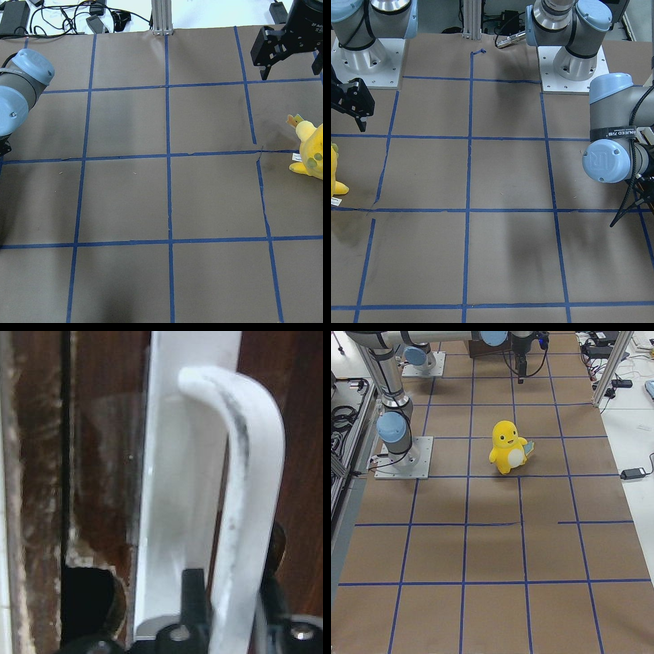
end effector aim correction toward the white handle @ x=243, y=492 = 1 mm to the right, 43 mm up.
the white handle @ x=243, y=492 depth from viewpoint = 116 mm.
